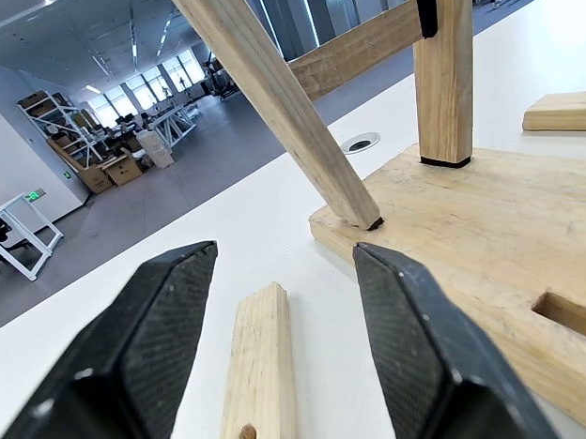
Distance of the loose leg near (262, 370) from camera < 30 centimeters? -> Yes
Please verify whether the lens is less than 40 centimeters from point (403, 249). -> Yes
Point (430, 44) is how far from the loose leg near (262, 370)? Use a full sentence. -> The 3D distance between the loose leg near (262, 370) and point (430, 44) comes to 23.8 centimeters.
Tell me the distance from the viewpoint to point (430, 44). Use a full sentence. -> The estimated depth of point (430, 44) from the camera is 20.4 centimeters.
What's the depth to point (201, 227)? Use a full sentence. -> Point (201, 227) appears at a camera distance of 39.2 centimeters.
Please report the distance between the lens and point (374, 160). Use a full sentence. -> The image puts point (374, 160) at a depth of 35.2 centimeters.
